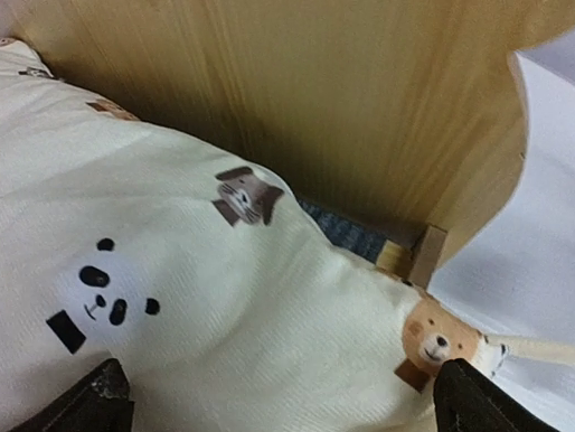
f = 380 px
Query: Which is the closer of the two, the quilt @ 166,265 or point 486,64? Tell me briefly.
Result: Point 486,64 is closer to the camera.
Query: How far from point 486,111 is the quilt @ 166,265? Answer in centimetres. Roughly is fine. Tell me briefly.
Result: Roughly 10 centimetres in a straight line.
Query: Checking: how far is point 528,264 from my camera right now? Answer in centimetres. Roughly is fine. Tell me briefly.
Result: I'd estimate 25 centimetres.
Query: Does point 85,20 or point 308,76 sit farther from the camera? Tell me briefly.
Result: Point 85,20, it's more distant.
